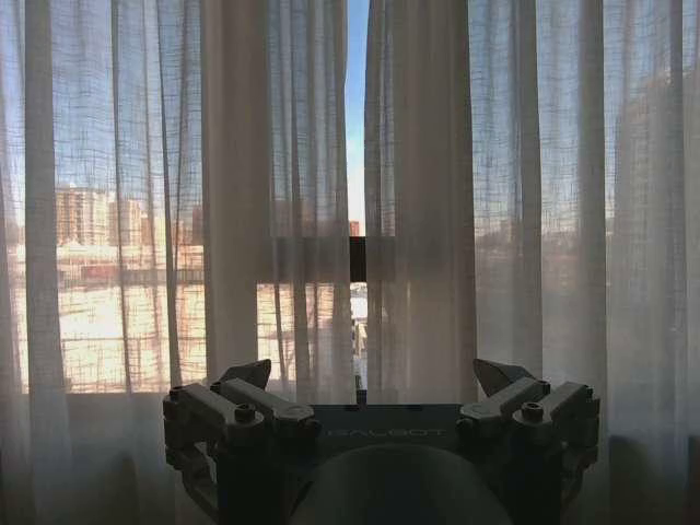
the surface at (389, 195) distance from lens (millimeters):
920
Euclidean the surface at (571, 325)–the surface at (399, 161) (millimeters):
504
the surface at (598, 41) range from camera (millimeters):
897
camera-to-surface at (571, 325) distance (millimeters):
912
distance the surface at (623, 127) to the surface at (389, 195) (millimeters):
522
measured distance the surface at (559, 121) to the surface at (598, 41) (millimeters):
183
the surface at (559, 121) depth value (millimeters):
914
